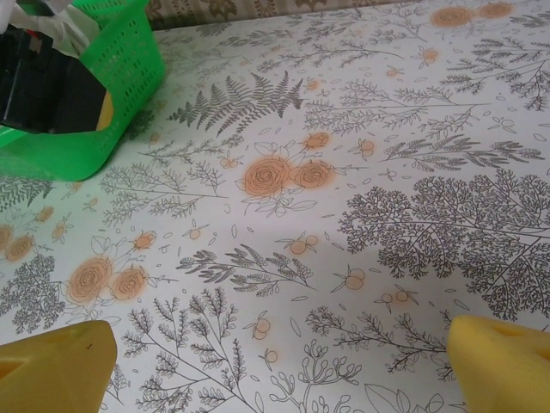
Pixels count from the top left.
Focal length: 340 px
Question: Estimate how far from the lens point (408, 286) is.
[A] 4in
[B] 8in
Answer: [B]

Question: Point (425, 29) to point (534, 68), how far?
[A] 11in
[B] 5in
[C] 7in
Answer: [B]

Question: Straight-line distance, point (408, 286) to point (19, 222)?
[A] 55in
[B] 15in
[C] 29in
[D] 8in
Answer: [B]

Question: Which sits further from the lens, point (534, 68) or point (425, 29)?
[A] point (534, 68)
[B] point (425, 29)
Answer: [B]

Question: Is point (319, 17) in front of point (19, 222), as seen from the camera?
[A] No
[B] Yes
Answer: [A]

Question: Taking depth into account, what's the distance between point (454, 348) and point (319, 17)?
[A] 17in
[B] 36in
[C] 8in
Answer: [A]

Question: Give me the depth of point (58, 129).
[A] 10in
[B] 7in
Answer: [A]

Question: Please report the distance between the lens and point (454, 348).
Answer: 4in

